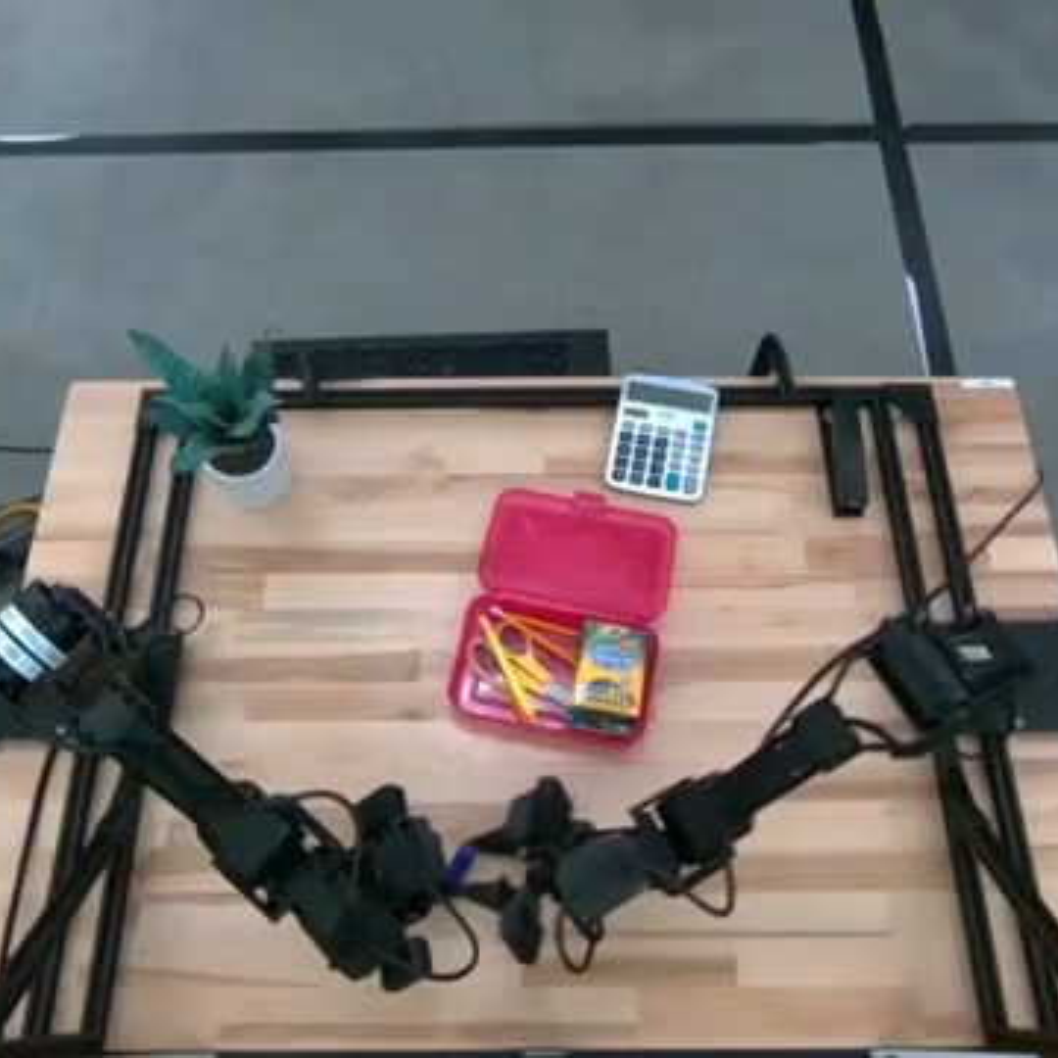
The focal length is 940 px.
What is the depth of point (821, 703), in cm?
71.2
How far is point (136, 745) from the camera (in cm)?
67.1
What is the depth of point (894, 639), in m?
0.71
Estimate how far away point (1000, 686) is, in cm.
88.5
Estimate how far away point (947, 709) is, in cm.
68.6
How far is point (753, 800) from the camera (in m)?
0.77
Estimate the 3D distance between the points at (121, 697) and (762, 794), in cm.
49.8
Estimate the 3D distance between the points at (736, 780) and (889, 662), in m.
0.17
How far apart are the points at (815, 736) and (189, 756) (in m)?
0.47
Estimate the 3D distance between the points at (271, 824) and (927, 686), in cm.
52.6
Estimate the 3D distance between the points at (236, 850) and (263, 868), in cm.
3.2
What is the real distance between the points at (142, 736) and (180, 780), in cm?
5.5
